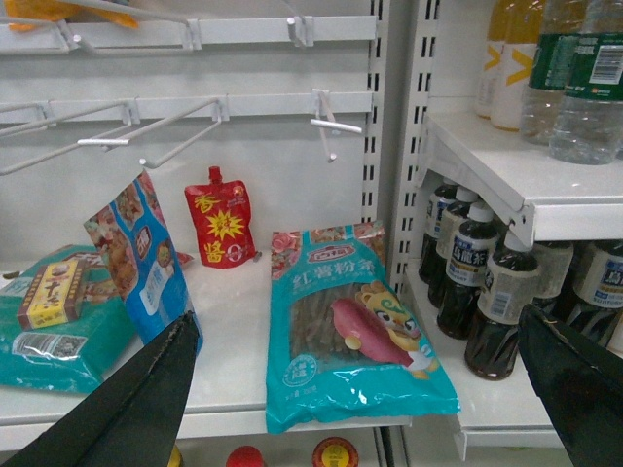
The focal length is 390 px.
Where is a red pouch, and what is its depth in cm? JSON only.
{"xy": [219, 204], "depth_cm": 62.8}
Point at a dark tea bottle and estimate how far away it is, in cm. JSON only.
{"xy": [513, 269], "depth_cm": 44.9}
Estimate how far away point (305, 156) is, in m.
0.65
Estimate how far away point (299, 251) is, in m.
0.67
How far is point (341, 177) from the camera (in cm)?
67.7
